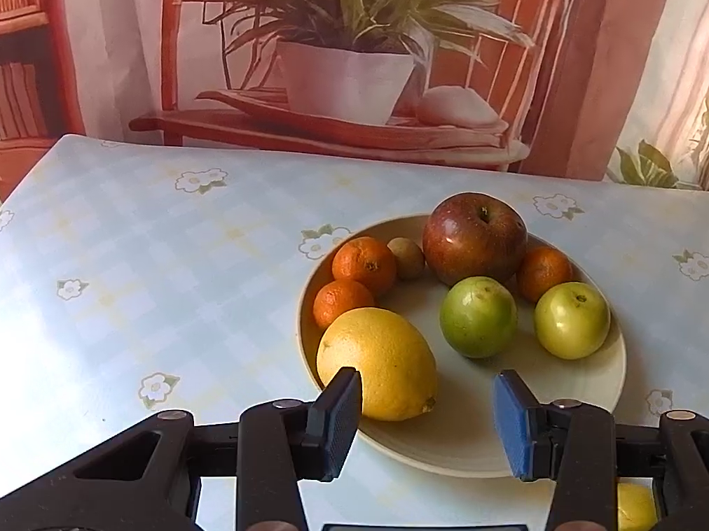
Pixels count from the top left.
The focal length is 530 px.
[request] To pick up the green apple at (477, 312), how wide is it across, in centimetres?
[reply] Somewhere near 4.4 cm.
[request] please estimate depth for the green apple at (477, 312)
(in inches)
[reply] Approximately 11.2 in.
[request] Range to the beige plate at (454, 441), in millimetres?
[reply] Estimated at 267 mm.
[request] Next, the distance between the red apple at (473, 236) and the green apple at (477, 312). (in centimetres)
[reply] ~5.4 cm
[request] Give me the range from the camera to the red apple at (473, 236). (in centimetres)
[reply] That's 31.6 cm.
